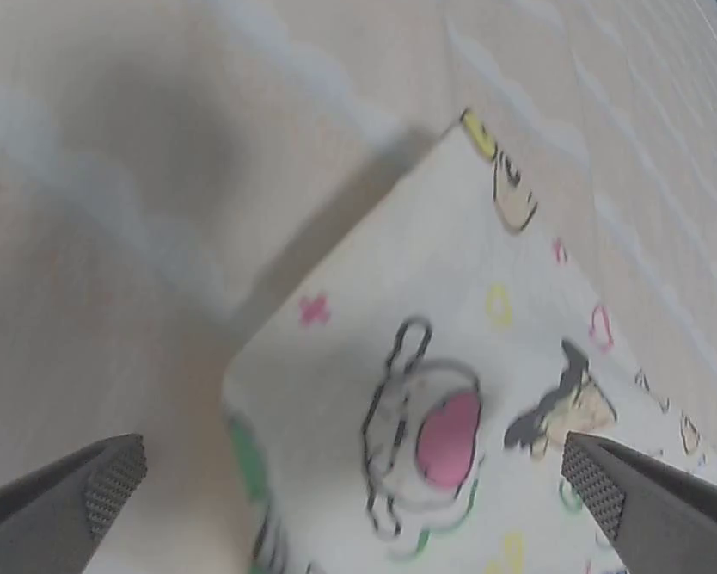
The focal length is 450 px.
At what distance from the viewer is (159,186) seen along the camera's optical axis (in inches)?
4.15

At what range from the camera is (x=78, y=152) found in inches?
3.76

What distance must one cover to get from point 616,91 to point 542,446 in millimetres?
237

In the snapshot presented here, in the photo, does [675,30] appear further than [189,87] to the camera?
Yes

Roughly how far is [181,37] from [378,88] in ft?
0.22

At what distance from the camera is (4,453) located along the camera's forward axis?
81mm

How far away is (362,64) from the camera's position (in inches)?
5.60

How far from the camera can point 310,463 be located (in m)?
0.11

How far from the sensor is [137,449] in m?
0.09

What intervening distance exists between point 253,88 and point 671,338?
272mm

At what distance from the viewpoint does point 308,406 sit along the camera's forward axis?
107 millimetres

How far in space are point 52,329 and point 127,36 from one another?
81mm

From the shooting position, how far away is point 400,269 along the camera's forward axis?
11.5cm

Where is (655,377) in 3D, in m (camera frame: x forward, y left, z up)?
(0.225, -0.167, -0.055)

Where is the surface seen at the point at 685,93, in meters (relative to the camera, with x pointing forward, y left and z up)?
(0.347, -0.321, 0.178)

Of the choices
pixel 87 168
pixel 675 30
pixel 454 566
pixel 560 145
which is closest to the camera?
pixel 87 168

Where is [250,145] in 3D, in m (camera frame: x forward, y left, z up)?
(0.119, 0.030, 0.039)

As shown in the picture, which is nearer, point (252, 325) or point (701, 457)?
point (252, 325)

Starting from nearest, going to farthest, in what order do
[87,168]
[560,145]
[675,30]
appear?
[87,168], [560,145], [675,30]

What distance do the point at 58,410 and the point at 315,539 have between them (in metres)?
0.07

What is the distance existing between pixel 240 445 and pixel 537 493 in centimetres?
9.9

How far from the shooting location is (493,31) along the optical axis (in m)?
0.19

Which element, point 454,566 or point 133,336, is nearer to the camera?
point 133,336
